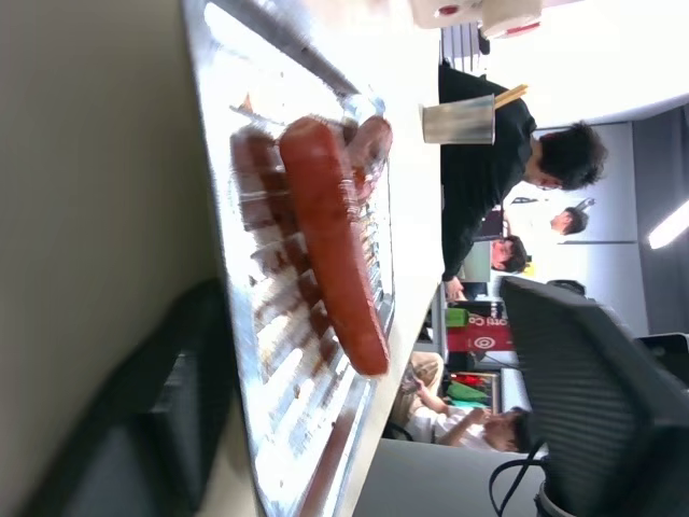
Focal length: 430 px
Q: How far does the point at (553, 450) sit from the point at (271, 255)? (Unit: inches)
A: 3.3in
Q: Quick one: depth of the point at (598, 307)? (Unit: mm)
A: 73mm
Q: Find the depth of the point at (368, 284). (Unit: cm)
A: 13.1cm
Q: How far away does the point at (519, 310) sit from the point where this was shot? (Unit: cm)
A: 9.5cm
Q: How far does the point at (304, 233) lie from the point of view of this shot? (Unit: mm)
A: 121mm
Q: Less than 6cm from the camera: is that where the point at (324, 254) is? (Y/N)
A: N
